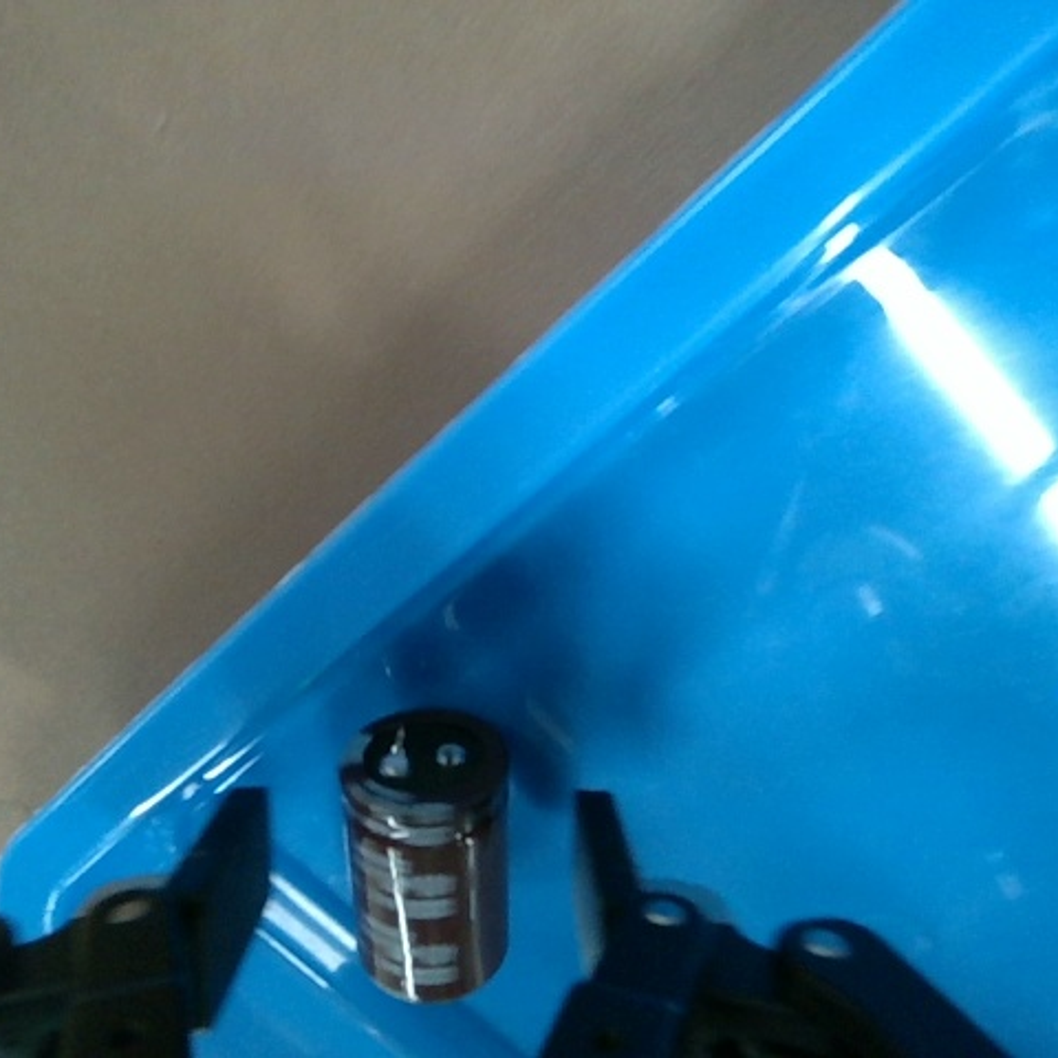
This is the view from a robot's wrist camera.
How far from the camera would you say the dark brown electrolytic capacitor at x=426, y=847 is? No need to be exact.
13 cm.

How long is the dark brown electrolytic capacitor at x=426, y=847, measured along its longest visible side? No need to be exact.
5 cm.

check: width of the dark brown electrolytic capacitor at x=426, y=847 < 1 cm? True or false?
False.

